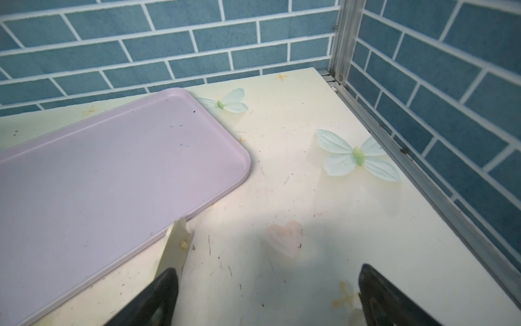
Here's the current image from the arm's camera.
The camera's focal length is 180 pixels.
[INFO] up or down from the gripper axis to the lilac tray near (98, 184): down
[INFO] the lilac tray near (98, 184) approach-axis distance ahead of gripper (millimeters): 138
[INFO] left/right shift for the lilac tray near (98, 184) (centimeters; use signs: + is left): +20.6
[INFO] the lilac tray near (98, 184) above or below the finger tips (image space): above
